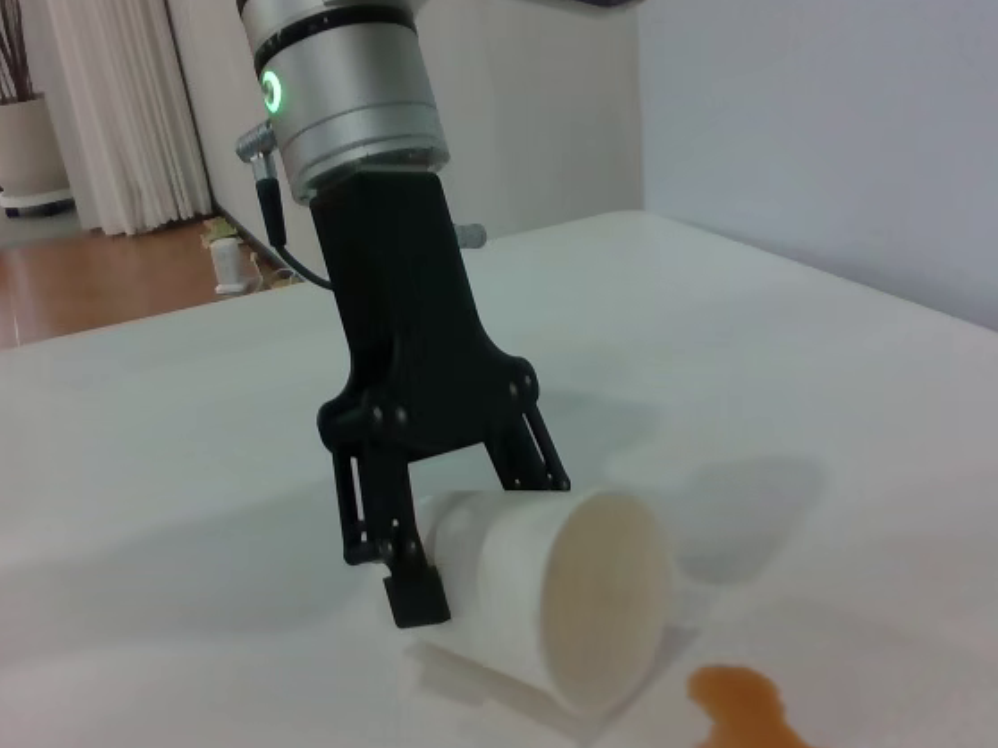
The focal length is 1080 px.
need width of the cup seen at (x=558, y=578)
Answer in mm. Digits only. 70
